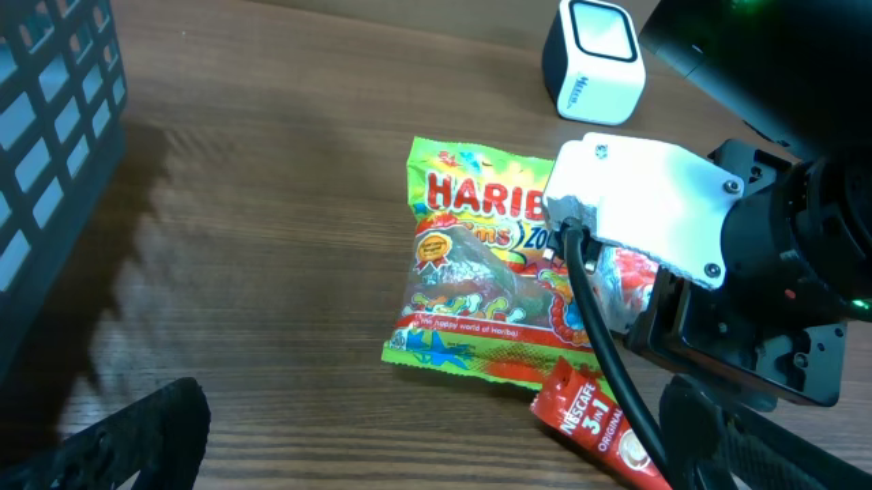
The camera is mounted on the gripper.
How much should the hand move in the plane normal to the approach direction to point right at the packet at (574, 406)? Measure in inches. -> right: 2.7; down: 3.9
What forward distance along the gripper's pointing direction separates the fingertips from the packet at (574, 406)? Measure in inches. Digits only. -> 3.7
